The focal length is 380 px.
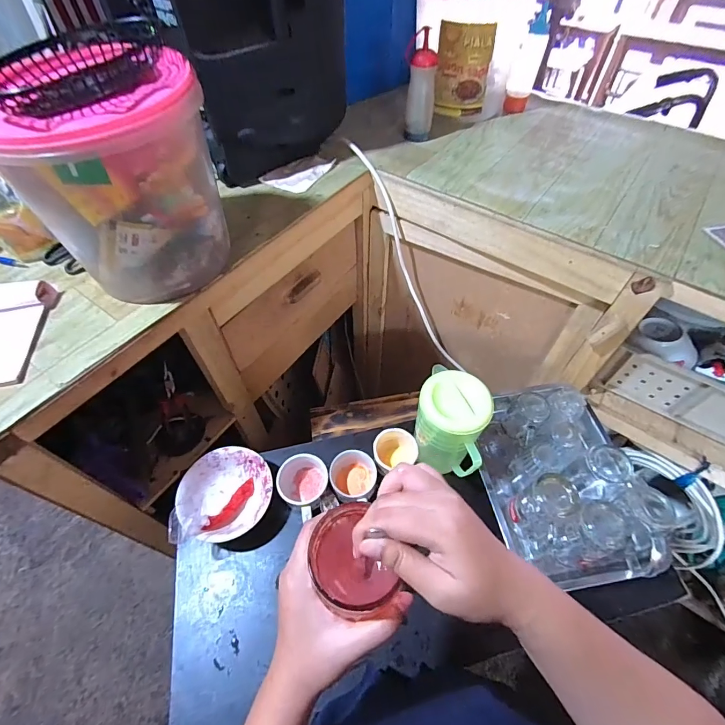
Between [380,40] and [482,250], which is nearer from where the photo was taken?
[482,250]

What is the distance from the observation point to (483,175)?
757 mm

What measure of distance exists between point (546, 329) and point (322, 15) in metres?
0.694

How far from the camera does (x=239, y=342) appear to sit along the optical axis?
722 millimetres

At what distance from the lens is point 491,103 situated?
91.3 cm

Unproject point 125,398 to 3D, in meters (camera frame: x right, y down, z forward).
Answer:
(-0.444, 0.068, 0.715)

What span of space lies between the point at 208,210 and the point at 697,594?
1.540m

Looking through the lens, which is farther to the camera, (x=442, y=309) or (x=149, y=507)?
(x=442, y=309)

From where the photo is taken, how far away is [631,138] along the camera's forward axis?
81.2cm

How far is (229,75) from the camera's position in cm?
60.0

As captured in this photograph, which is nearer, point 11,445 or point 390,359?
point 11,445

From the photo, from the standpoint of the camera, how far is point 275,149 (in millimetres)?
750

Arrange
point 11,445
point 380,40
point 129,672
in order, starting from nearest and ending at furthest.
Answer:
1. point 11,445
2. point 380,40
3. point 129,672

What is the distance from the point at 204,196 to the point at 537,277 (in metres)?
0.585

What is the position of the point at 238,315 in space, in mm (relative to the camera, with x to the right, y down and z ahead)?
(-224, -84, 687)

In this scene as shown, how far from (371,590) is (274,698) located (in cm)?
10.7

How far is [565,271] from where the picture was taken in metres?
0.668

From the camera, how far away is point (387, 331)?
1108 mm

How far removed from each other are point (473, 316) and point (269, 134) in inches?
22.34

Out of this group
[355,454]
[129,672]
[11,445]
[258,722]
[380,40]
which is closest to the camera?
[258,722]

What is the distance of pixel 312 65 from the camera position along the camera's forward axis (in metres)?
0.655

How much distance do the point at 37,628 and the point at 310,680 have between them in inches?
53.16

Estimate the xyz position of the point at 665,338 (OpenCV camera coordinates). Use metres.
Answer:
(0.619, -0.049, 0.782)
